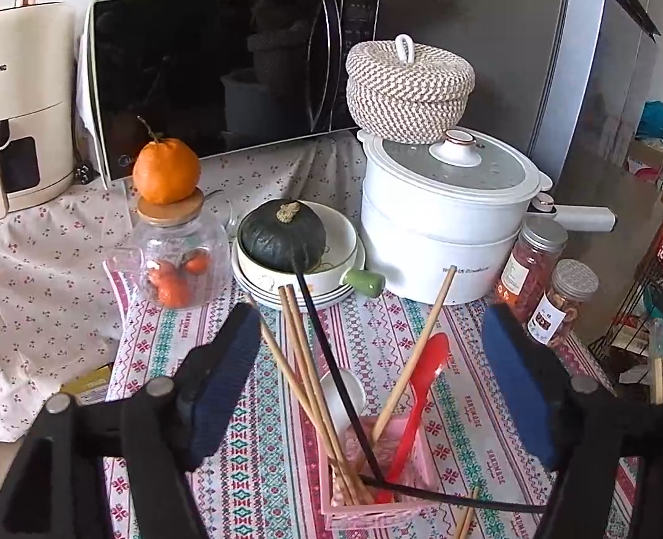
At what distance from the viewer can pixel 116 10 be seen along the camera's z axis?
308 mm

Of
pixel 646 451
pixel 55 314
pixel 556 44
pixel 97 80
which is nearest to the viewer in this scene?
pixel 646 451

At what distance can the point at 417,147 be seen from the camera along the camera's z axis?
448 mm

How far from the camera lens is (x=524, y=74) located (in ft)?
1.69

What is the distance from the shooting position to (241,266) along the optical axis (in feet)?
1.48

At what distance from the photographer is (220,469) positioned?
0.30 m

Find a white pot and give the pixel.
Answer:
[441, 220]

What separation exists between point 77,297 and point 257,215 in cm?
37.6

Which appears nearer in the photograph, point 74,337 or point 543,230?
point 543,230

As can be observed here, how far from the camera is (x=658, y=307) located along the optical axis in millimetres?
405

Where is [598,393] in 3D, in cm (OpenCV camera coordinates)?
(6.2, 3.3, 7.1)

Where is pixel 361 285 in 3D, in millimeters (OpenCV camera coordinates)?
(33, 18, 427)

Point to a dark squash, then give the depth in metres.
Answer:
[282,233], 0.420 metres

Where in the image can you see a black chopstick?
[326,349]

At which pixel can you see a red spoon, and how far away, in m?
(423, 380), 0.250 m

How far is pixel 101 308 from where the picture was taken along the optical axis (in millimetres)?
578

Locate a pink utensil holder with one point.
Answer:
(370, 493)

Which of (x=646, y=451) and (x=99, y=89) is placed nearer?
(x=646, y=451)

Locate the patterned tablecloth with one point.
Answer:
[263,532]

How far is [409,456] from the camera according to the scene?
25.9 cm

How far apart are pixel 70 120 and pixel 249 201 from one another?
1.108 ft

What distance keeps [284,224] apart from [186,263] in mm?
153

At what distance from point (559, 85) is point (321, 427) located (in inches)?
23.25
